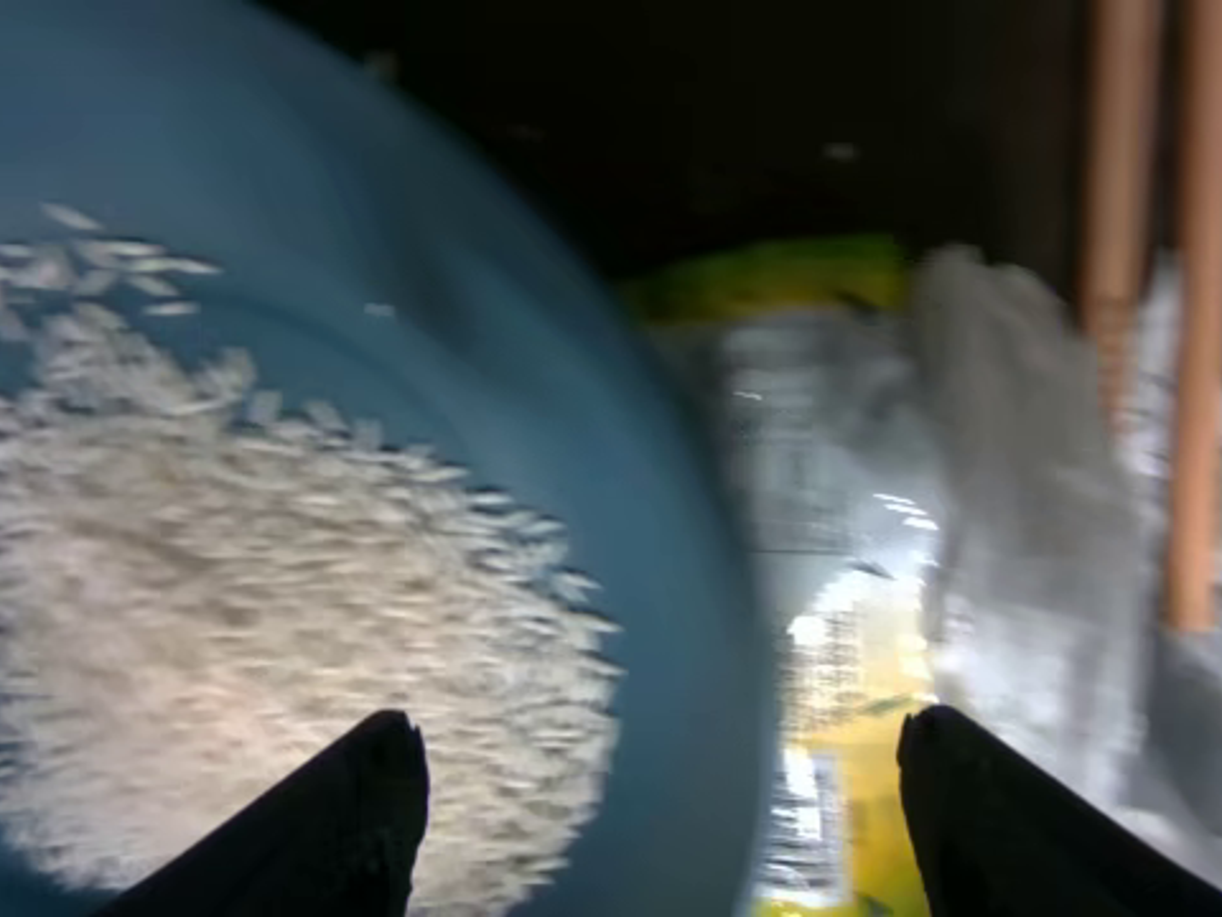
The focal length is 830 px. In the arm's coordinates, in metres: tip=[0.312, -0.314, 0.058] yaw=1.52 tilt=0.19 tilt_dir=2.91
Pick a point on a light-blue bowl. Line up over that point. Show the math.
Light-blue bowl: pixel (159, 113)
Where the gripper would land: (639, 582)
Offset right in the picture ~ -0.071 m
Offset up in the picture ~ 0.074 m
Picture right, in the arm's axes = (cos(yaw), sin(yaw)) = (cos(1.52), sin(1.52)) = (0.051, 0.999)
Picture up, in the arm's axes = (-sin(yaw), cos(yaw)) = (-0.999, 0.051)
Move = offset right * picture right + offset up * picture up = -0.071 * (0.051, 0.999) + 0.074 * (-0.999, 0.051) = (-0.078, -0.067) m
Goal = tip + move = (0.312, -0.314) + (-0.078, -0.067) = (0.234, -0.381) m
Distance to move = sqrt((-0.078)**2 + (-0.067)**2) = 0.103 m
Lined up before moving (within 0.02 m)? 0.103 >= 0.02, so no
